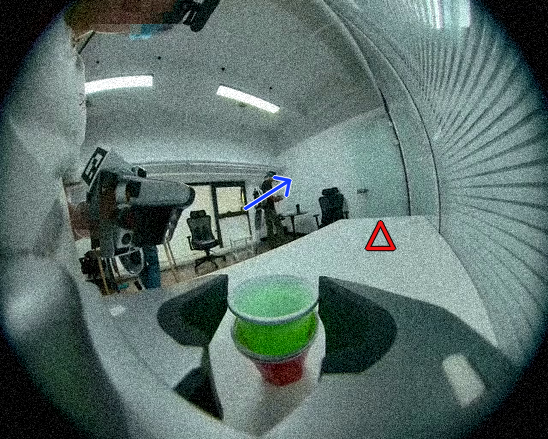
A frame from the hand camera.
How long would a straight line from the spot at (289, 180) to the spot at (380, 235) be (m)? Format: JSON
{"result_m": 3.53}

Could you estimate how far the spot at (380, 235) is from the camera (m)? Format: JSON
{"result_m": 0.48}

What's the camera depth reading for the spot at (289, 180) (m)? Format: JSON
{"result_m": 3.82}

